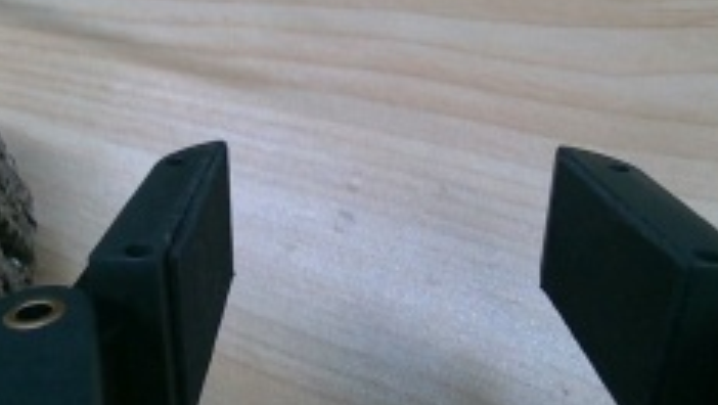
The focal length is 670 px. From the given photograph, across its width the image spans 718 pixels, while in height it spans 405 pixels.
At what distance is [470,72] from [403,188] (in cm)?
3.8

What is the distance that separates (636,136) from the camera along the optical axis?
15.5cm

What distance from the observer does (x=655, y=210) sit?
3.23 inches

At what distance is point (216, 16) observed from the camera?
17.5 centimetres

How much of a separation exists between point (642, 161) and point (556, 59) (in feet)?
0.11

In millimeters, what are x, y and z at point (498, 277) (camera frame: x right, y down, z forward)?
(28, 15, 137)

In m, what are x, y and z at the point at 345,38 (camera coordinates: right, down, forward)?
(-0.004, -0.043, 0.171)

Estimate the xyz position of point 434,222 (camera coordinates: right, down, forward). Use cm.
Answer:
(1.6, 0.4, 14.4)

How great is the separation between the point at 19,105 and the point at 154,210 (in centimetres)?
10.3

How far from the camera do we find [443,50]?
0.554 ft

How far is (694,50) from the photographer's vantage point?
0.17 meters

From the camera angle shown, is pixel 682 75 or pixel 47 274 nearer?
pixel 47 274

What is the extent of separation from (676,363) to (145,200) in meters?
0.06

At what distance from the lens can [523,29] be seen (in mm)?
173

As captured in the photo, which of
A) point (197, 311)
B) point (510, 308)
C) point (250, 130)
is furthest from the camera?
point (250, 130)

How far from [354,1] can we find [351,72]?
25mm

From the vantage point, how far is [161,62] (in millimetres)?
167

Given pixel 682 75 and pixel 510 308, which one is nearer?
pixel 510 308

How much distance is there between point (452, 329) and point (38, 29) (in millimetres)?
133

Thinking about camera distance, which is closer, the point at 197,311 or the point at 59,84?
the point at 197,311

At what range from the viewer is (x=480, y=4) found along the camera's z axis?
0.582 ft

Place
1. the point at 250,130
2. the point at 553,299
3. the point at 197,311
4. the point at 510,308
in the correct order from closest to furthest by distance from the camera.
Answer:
the point at 197,311 → the point at 553,299 → the point at 510,308 → the point at 250,130

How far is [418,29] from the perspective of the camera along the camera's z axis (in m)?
0.17
